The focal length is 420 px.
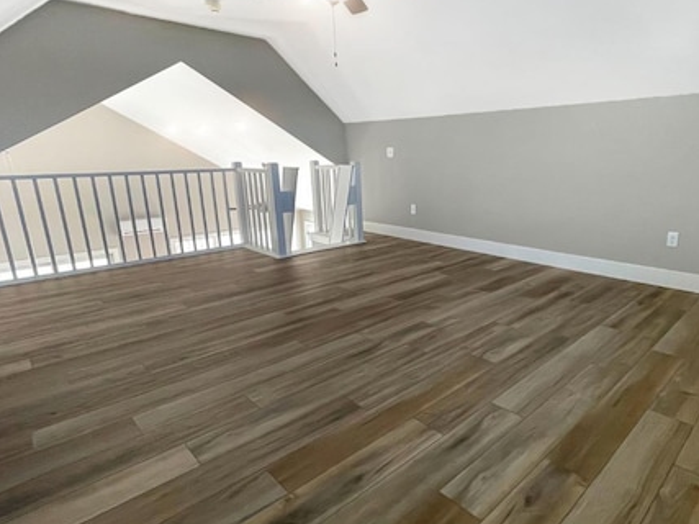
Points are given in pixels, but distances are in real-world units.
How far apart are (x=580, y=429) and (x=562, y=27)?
2.86 metres

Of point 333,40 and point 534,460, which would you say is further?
point 333,40

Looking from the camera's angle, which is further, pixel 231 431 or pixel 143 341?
pixel 143 341

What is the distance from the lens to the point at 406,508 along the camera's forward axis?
1.24 meters

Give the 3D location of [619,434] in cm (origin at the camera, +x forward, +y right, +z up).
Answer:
(143, 102, -65)

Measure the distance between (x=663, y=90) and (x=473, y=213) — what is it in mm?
2055

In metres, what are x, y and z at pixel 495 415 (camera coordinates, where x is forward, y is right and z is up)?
(1.62, 0.60, -0.62)

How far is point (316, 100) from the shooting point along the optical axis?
589cm

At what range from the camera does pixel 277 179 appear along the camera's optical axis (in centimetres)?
437

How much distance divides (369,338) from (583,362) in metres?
1.16

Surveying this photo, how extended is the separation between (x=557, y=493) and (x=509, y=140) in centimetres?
351

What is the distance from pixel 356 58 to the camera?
470 centimetres

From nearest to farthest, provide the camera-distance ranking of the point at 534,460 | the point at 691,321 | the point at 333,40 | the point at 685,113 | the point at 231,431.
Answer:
the point at 534,460 < the point at 231,431 < the point at 691,321 < the point at 685,113 < the point at 333,40

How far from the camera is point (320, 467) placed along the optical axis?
1459 mm

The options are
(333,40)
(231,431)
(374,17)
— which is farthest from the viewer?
(333,40)

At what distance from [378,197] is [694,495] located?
4.95 meters

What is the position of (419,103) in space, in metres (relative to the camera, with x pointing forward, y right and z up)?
(4.74, 0.85, 1.80)

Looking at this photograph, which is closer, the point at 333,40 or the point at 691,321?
the point at 691,321

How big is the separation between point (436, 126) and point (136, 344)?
369 centimetres

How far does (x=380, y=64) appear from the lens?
457 cm

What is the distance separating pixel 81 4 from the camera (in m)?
4.37

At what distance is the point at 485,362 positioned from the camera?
203cm

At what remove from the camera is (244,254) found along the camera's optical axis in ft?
15.6
